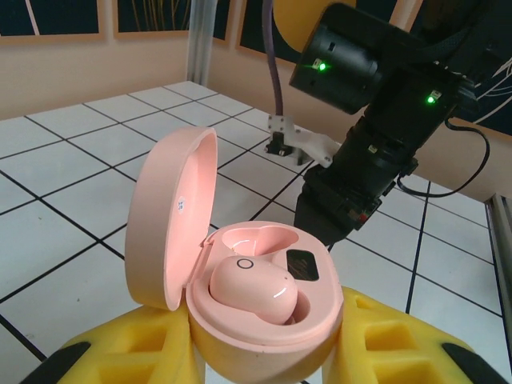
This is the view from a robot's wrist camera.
A caption banner slides in from one edge of the photo. From which edge, bottom or top, must it come to cover the tiny pale rounded earbud at <251, 284> before the lid? Answer in JSON.
Answer:
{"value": "bottom"}
If the tiny pale rounded earbud at <251, 284> drifted to the right in the image and the lid didn't move, would the two get closer horizontally? Answer in JSON.
Answer:
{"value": "no"}
Along the image's horizontal, which way should someone push the tiny pale rounded earbud at <251, 284> to move it toward the lid, left or right? Answer in JSON.
Answer:
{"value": "left"}
If a horizontal line sweeps up the photo from its bottom edge, which would it touch first, the lid or the tiny pale rounded earbud at <251, 284>? Answer in JSON.
Answer:
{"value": "the tiny pale rounded earbud"}
